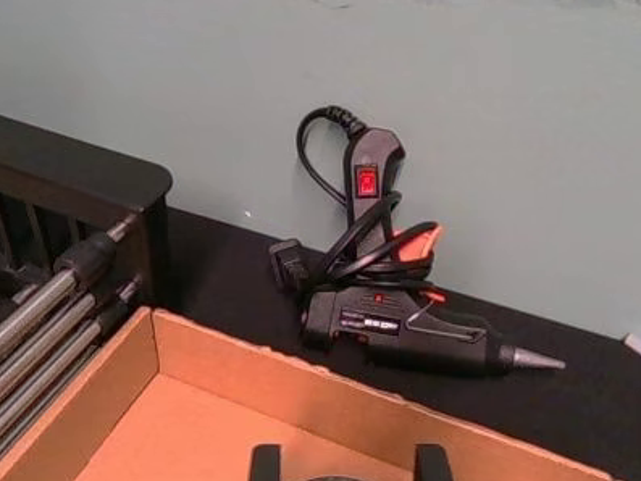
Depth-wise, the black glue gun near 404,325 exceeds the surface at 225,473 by 4.0 cm.
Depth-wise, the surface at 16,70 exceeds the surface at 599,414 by 9.3 cm.
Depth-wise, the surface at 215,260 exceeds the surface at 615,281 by 5.2 cm.
